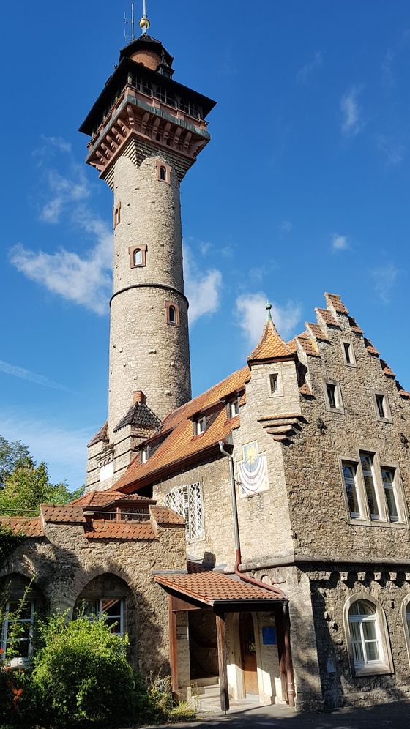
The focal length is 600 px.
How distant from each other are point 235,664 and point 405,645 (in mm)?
4358

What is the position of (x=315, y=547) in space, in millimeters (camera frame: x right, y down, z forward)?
(2656, 4421, 14419)

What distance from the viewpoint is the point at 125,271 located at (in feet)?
101

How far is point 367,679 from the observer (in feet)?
46.4

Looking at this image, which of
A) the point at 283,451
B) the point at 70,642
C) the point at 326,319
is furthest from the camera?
the point at 326,319

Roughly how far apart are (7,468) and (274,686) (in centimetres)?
3558

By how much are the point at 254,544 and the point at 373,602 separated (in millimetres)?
3314

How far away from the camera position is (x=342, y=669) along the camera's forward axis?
45.1 feet

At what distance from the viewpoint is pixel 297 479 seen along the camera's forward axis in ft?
48.7

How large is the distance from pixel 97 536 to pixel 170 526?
6.84 feet

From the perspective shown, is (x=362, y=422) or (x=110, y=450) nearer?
(x=362, y=422)

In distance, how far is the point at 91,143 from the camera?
118 ft

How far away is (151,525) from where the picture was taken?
1582cm

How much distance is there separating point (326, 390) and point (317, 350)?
3.98 ft

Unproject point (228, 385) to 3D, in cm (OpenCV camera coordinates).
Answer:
(86, 78, 2222)

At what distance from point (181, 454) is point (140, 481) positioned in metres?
2.60

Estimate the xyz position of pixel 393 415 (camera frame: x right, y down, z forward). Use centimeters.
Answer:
(581, 157, 1841)

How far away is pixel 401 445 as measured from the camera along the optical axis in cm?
1821

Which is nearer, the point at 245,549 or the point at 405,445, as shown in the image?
the point at 245,549

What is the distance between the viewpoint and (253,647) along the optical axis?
15.2 meters

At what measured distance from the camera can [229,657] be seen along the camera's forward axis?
1568 centimetres

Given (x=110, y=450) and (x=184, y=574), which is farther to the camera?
(x=110, y=450)

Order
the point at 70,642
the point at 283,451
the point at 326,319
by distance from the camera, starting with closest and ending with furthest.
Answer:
the point at 70,642, the point at 283,451, the point at 326,319
